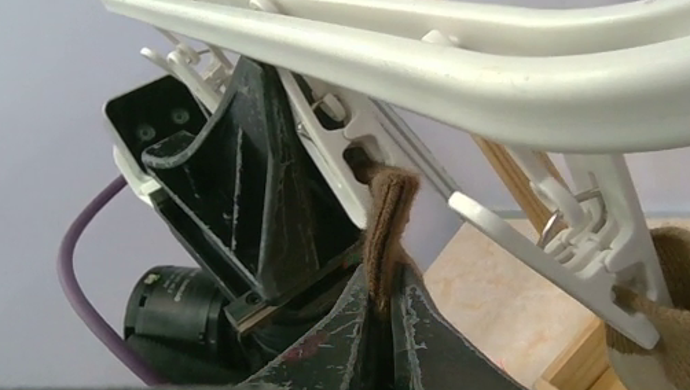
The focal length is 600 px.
(1) how far away is the spot at pixel 186,382 from the spot at pixel 531,312
(a) 74 inches (b) 41 inches (c) 23 inches
Solution: (c)
(2) how far away is the spot at pixel 77,122 from the spot at pixel 371,297
(a) 61 inches (b) 36 inches
Solution: (b)
(3) how far away is the spot at pixel 468,300 from the spot at pixel 90,360
(a) 15 inches (b) 23 inches
Solution: (b)
(4) Please tell me the depth of the spot at pixel 90,360 as seen from the camera.
(a) 79 inches (b) 36 inches
Solution: (b)
